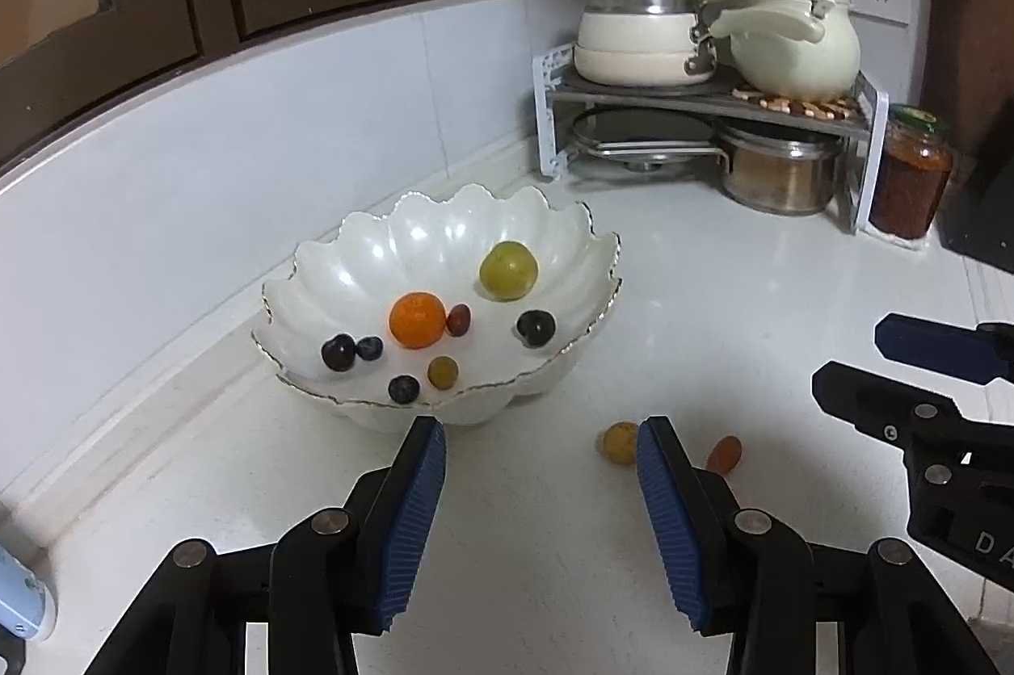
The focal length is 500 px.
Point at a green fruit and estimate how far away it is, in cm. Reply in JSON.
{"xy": [507, 272], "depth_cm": 40.2}
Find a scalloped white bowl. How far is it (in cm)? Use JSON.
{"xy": [346, 282], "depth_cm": 42.9}
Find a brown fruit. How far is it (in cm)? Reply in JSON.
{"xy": [728, 450], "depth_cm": 27.7}
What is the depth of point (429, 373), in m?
0.340
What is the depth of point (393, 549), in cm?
7.4
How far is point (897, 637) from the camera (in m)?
0.044
